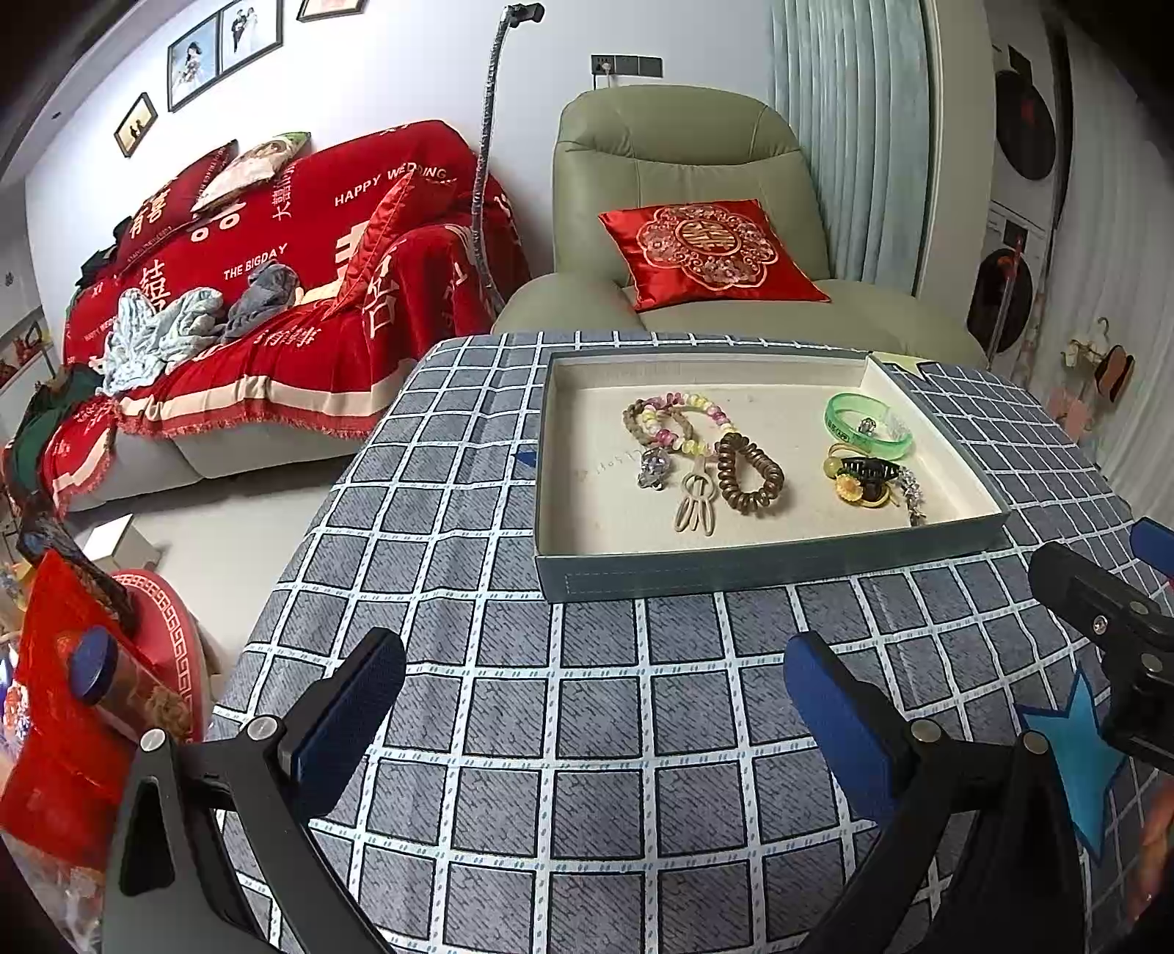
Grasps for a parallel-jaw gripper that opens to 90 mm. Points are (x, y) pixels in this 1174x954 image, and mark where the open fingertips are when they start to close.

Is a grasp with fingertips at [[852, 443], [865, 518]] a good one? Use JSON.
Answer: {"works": false, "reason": "blocked"}

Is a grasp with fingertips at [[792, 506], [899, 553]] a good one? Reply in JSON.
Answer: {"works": false, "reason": "misses"}

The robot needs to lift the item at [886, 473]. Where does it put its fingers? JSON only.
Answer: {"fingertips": [[804, 473], [910, 494]]}

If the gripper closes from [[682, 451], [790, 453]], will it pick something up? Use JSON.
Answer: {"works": false, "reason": "slips"}

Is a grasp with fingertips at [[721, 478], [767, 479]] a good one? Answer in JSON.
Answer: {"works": false, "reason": "too_narrow"}

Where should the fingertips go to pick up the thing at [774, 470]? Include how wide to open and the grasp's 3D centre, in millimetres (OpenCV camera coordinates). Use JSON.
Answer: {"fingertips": [[699, 480], [788, 478]], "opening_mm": 58, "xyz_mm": [93, -14, 265]}

